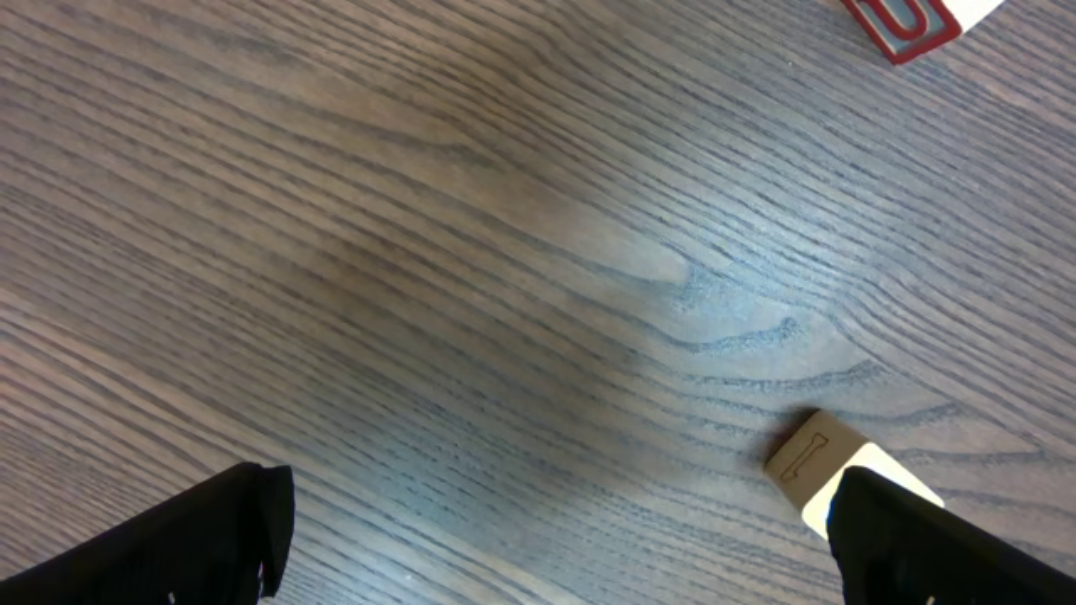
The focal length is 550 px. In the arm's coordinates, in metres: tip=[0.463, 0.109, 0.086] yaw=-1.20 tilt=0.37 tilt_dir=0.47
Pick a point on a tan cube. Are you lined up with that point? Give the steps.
Tan cube: pixel (821, 457)
Spot straight below the gripper: (547, 383)
Error right in the image: about 0.082 m
Error up in the image: about -0.017 m
Image right, in the arm's axes = (cos(yaw), sin(yaw)) = (cos(-1.20), sin(-1.20)) = (0.362, -0.932)
Image up, in the arm's axes = (-sin(yaw), cos(yaw)) = (0.932, 0.362)
Move = error right * image right + error up * image up = 0.082 * (0.362, -0.932) + (-0.017) * (0.932, 0.362) = (0.014, -0.083) m
Goal = tip + move = (0.463, 0.109) + (0.014, -0.083) = (0.477, 0.026) m
Distance to move = sqrt(0.014^2 + (-0.083)^2) = 0.084 m
Lined up (within 0.02 m)? 0.084 >= 0.02, so no
